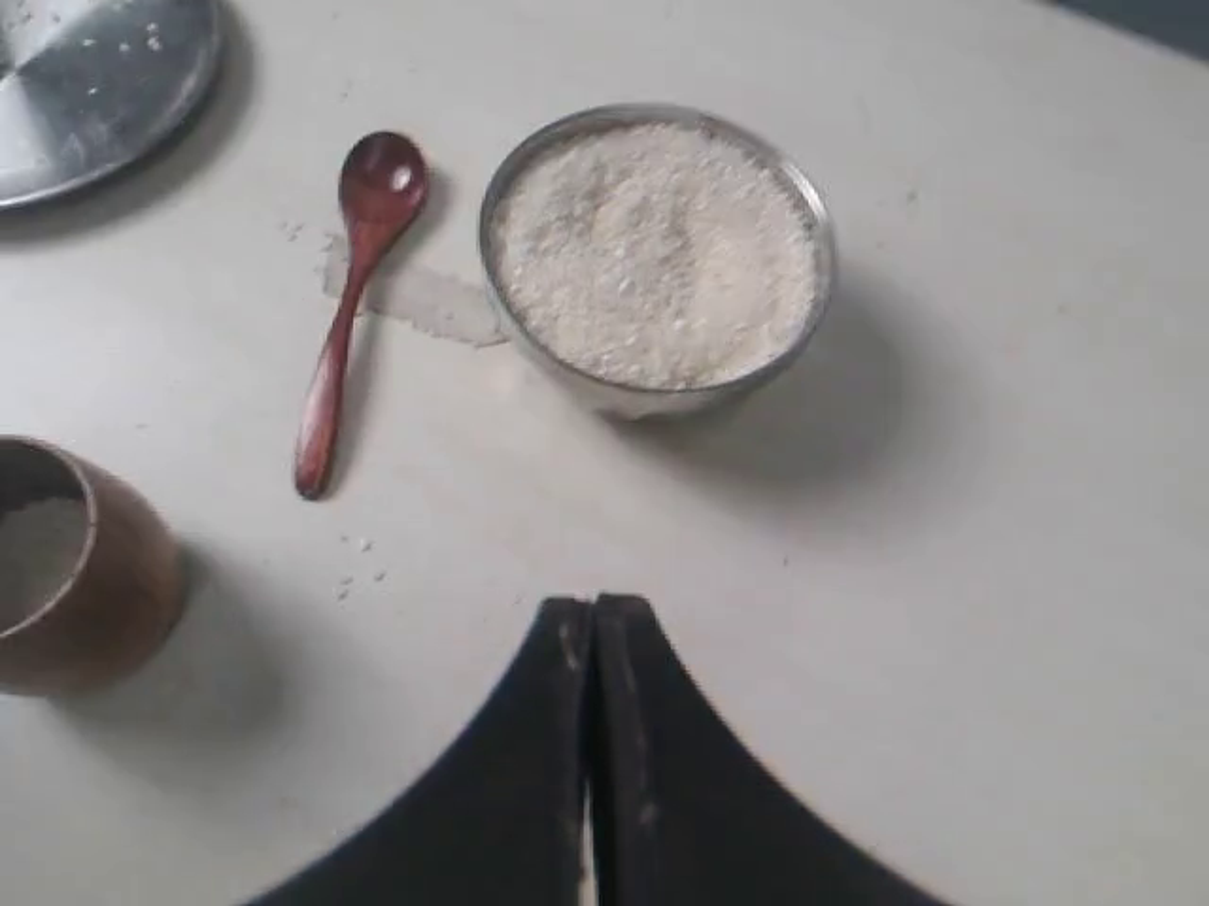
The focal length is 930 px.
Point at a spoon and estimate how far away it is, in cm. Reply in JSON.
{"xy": [384, 178], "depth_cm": 43.2}
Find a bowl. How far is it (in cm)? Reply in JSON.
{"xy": [624, 401], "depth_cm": 33.3}
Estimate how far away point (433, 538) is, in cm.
36.6
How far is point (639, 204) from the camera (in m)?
0.383
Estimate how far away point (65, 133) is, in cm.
44.5
